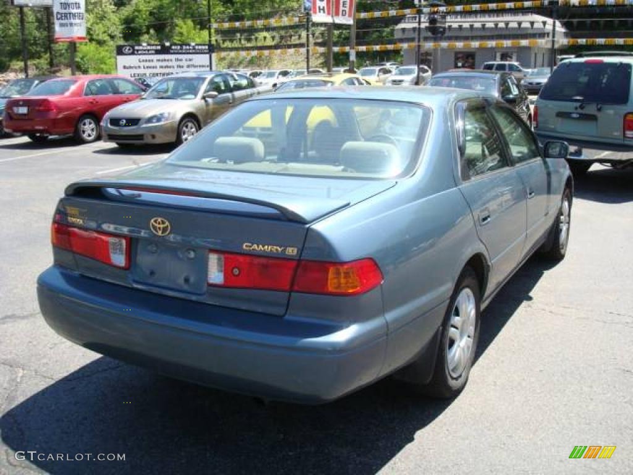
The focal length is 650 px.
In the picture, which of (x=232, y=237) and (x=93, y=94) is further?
(x=93, y=94)

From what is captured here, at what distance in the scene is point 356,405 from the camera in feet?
11.4

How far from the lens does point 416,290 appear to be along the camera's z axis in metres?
2.92

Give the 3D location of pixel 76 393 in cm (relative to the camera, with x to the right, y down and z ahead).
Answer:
(-131, 85, 358)

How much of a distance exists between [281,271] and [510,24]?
56.7 meters

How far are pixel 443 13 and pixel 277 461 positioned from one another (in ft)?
102

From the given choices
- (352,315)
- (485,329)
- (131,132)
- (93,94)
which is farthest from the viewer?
(93,94)

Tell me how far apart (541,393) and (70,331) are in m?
2.49

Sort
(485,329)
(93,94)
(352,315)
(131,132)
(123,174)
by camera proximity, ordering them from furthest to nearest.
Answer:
(93,94) > (131,132) > (485,329) > (123,174) > (352,315)

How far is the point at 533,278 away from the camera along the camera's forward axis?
5.62 metres

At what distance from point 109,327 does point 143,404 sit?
70 cm

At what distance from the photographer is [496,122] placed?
4.41 meters

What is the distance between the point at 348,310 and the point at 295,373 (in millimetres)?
323

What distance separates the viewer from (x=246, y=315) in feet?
8.83

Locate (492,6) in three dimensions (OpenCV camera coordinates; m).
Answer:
(15.88, -20.78, 58.84)

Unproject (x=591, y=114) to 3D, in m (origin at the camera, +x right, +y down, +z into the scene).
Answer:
(3.90, -1.74, 9.27)

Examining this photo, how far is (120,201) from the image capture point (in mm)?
3010

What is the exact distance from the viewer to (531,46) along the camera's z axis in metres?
52.6

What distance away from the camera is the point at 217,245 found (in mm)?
2715

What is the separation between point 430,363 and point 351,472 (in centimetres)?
65

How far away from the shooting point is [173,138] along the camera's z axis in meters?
13.4

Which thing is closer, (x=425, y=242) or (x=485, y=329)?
(x=425, y=242)

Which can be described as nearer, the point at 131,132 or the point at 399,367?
the point at 399,367
